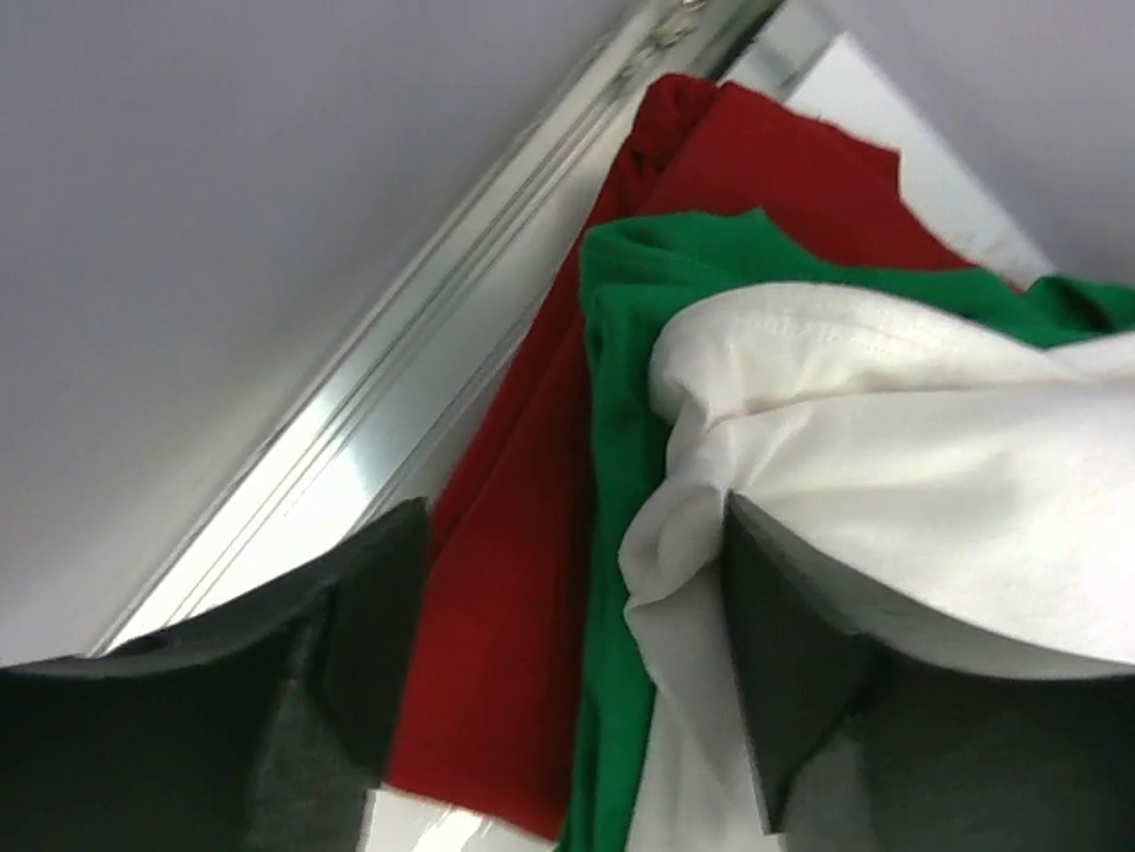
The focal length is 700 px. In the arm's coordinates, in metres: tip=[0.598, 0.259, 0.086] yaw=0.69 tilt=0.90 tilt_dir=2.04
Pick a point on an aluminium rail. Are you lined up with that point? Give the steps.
Aluminium rail: pixel (355, 409)
Where the gripper would land if it went straight down: (538, 499)
Offset right in the picture ≈ -0.047 m
Offset up in the picture ≈ 0.023 m
Picture right, in the arm's axes = (cos(yaw), sin(yaw)) = (cos(0.69), sin(0.69)) = (0.771, 0.637)
Picture up, in the arm's axes = (-sin(yaw), cos(yaw)) = (-0.637, 0.771)
Move = offset right × picture right + offset up × picture up = -0.047 × (0.771, 0.637) + 0.023 × (-0.637, 0.771) = (-0.051, -0.012) m
New position = tip + move = (0.598, 0.259) + (-0.051, -0.012) = (0.547, 0.247) m
Distance to move = √((-0.051)² + (-0.012)²) = 0.052 m
Lined up (within 0.02 m)? 0.052 ≥ 0.02, so no
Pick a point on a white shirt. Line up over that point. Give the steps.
White shirt: pixel (923, 462)
Where the gripper would land if it went straight down: (538, 499)
Offset right in the picture ≈ 0.064 m
Offset up in the picture ≈ 0.010 m
Picture right, in the arm's axes = (cos(yaw), sin(yaw)) = (cos(0.69), sin(0.69)) = (0.771, 0.637)
Picture up, in the arm's axes = (-sin(yaw), cos(yaw)) = (-0.637, 0.771)
Move = offset right × picture right + offset up × picture up = 0.064 × (0.771, 0.637) + 0.010 × (-0.637, 0.771) = (0.043, 0.048) m
New position = tip + move = (0.598, 0.259) + (0.043, 0.048) = (0.641, 0.307) m
Distance to move = √(0.043² + 0.048²) = 0.064 m
Lined up already (within 0.02 m)? 0.064 ≥ 0.02, so no
